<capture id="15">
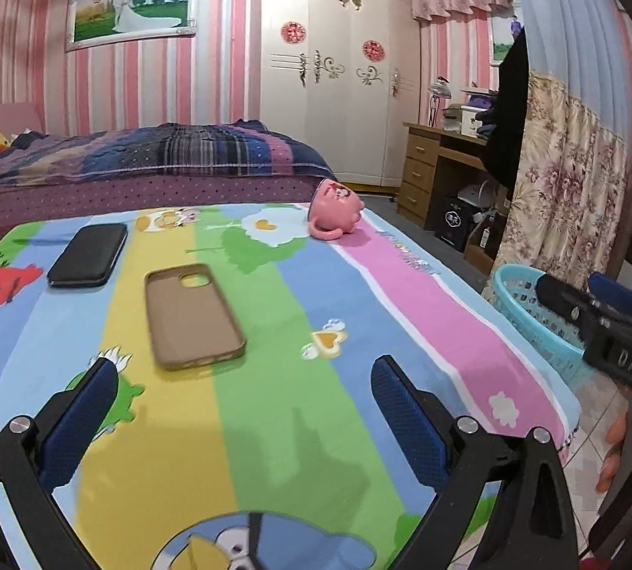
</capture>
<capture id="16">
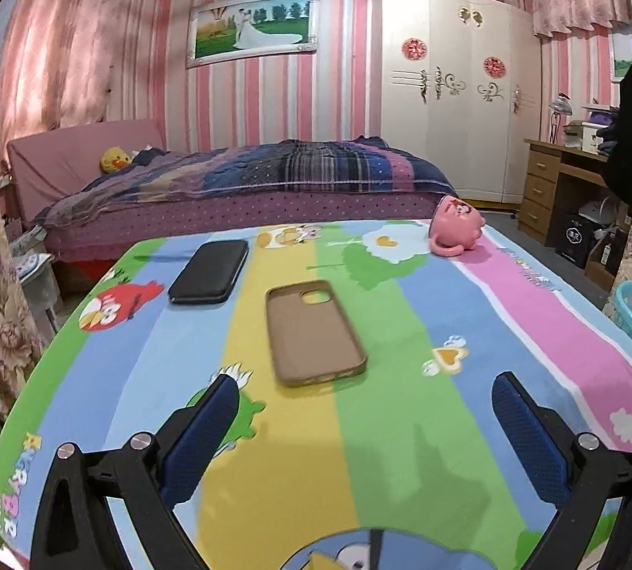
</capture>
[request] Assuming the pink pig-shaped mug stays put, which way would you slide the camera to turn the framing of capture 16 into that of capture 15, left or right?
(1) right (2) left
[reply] 1
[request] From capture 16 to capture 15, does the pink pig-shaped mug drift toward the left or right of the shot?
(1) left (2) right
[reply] 1
